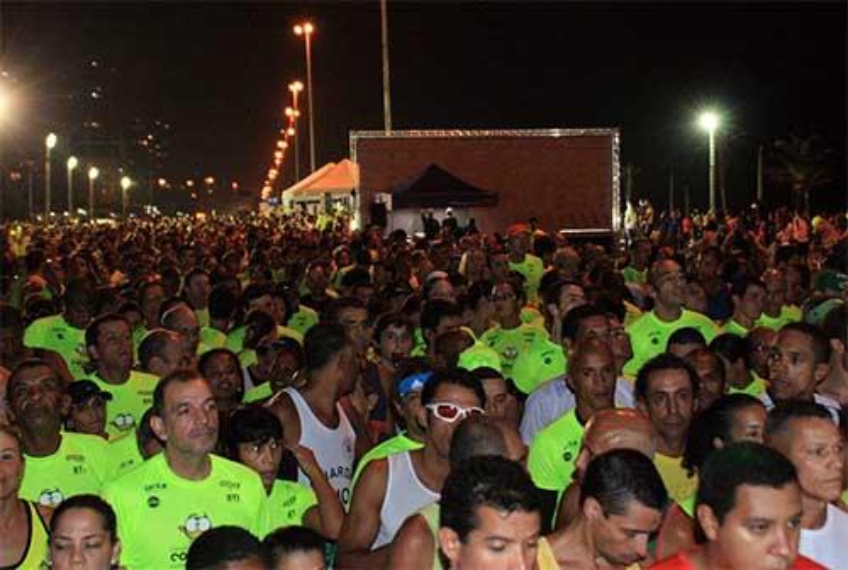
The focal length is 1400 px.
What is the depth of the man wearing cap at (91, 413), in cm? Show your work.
Endpoints: (88, 380), (88, 434)
Actual size ~ 31.4 cm
Size in the image = 434 - 380 = 54 px
Distance = focal length * actual size / size in the image = 1400 * 31.4 / 54 = 814.1 cm
